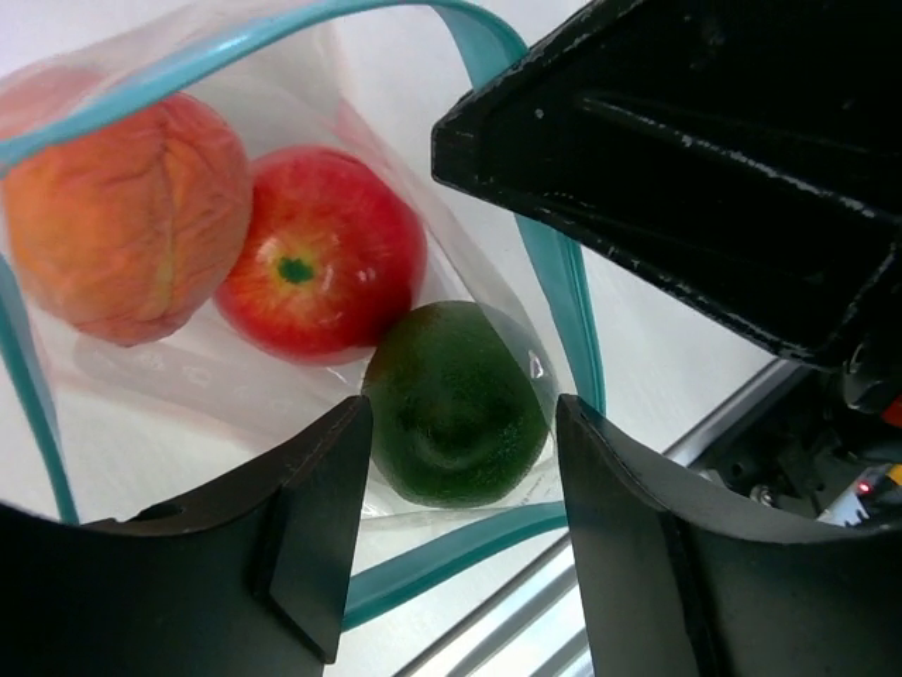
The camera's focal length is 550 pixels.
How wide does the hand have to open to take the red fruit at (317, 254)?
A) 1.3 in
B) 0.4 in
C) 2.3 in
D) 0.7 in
C

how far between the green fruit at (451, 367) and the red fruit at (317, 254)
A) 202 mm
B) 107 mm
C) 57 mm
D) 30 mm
C

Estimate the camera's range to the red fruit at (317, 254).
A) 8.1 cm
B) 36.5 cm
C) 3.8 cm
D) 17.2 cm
D

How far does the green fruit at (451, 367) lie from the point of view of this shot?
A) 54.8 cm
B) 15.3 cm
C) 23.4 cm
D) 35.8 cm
B

